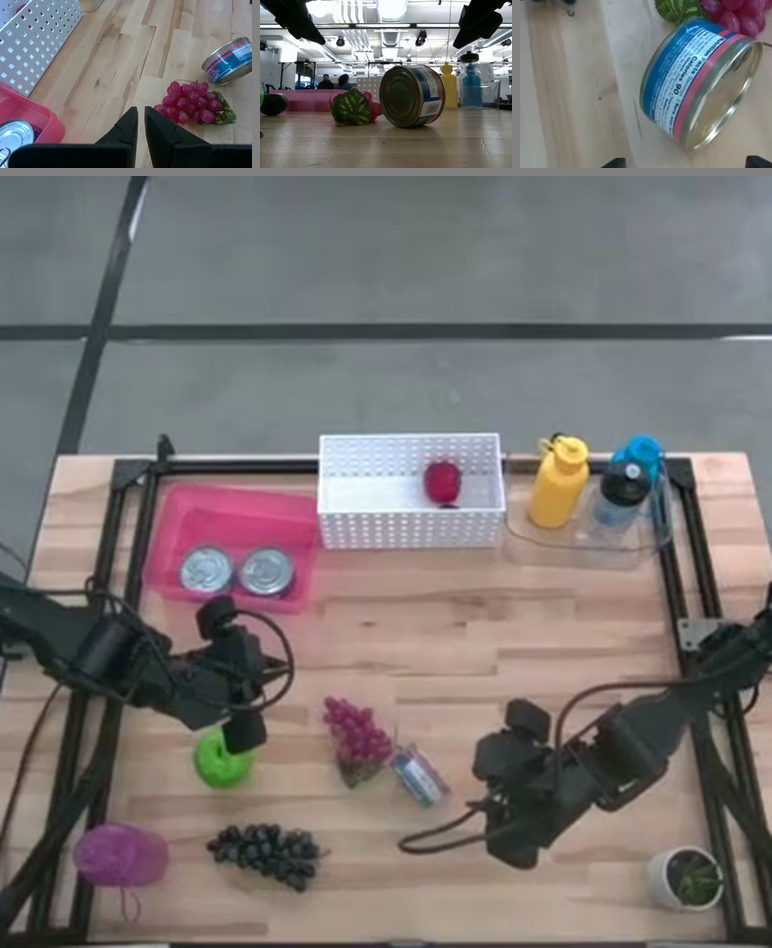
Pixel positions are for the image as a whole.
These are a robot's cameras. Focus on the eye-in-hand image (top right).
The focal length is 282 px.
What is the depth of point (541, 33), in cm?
27.8
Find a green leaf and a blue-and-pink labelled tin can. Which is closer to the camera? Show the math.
Green leaf: pixel (680, 0), depth ~ 22.4 cm
Blue-and-pink labelled tin can: pixel (699, 81), depth ~ 15.4 cm
Compare the depths: 15.4 < 22.4
Closer to the camera: blue-and-pink labelled tin can
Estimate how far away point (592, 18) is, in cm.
27.5
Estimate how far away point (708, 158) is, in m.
0.222
